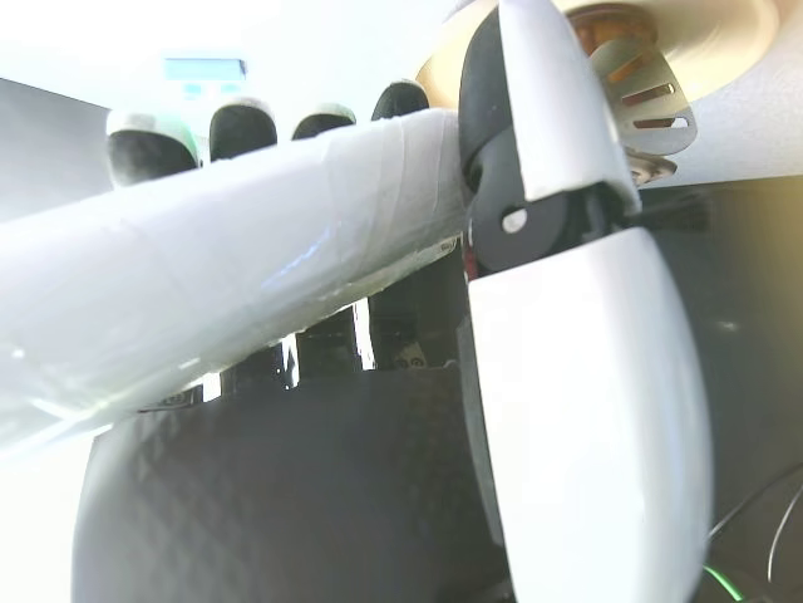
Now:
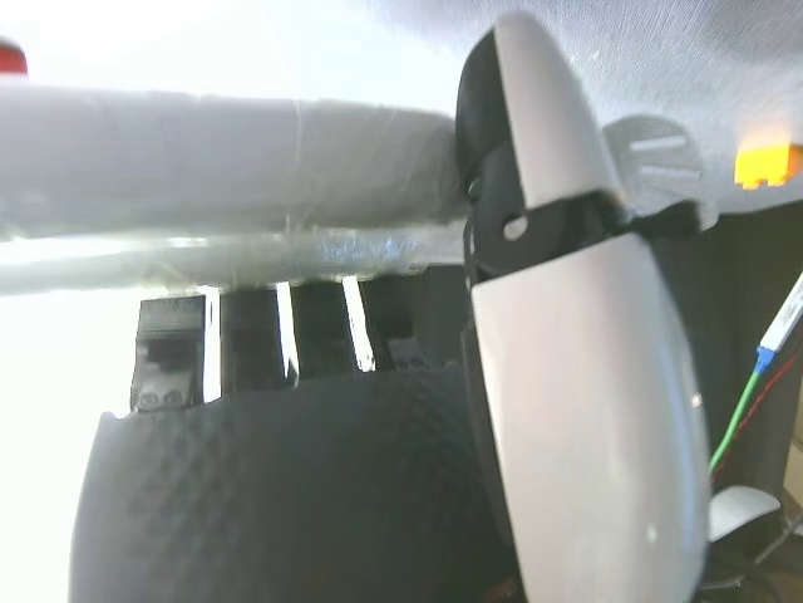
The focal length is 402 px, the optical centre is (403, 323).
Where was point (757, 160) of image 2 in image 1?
out of view
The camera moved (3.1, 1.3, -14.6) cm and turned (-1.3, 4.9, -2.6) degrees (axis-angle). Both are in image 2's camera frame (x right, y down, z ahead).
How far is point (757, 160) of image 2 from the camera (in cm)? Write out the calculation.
Match in image 1: out of view, so can't triangulate
Depth by eye ≈ 24.5 cm
